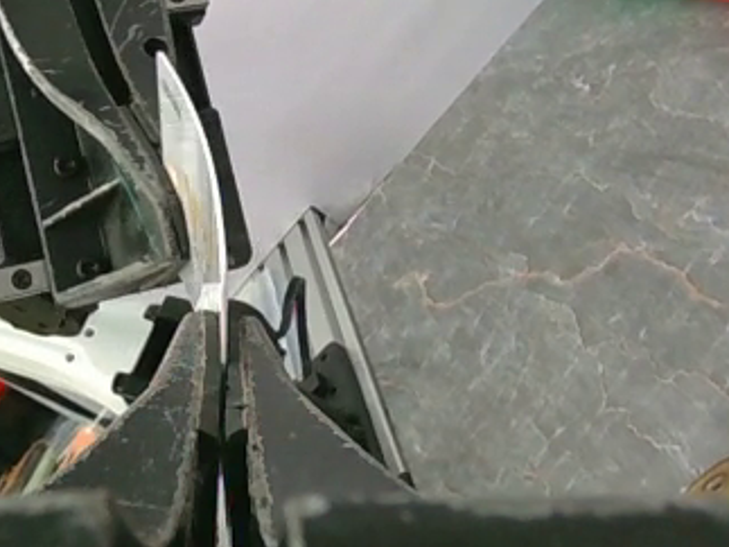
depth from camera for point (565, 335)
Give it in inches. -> 19.1
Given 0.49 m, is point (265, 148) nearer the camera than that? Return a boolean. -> false
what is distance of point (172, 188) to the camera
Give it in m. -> 0.191
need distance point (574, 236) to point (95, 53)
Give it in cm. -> 34.8
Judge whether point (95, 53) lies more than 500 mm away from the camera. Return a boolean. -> false
